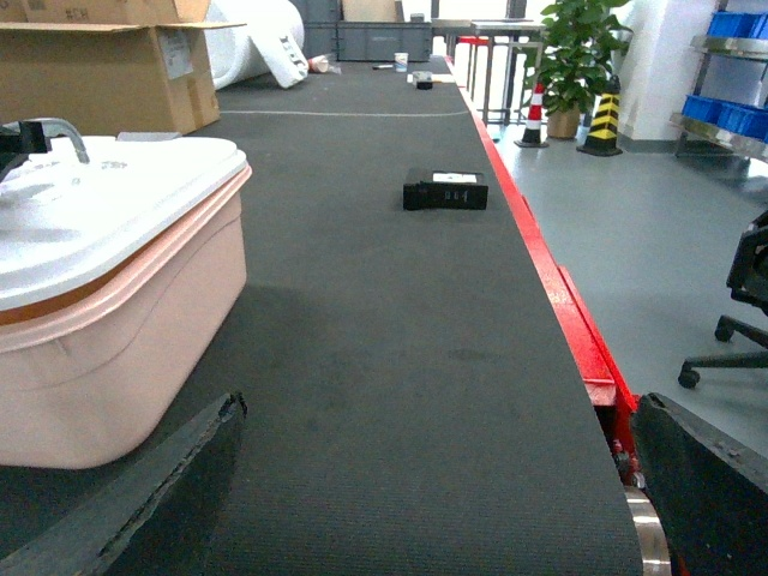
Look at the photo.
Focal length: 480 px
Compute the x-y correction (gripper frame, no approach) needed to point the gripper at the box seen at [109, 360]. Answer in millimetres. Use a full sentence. The in-plane displacement from the gripper axis to the box seen at [109, 360] amounts to 185 millimetres to the left and 109 millimetres down.
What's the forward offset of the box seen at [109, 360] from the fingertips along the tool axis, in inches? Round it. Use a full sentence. For the fingertips to be even with the box seen at [109, 360], the arm must advance 6 inches.
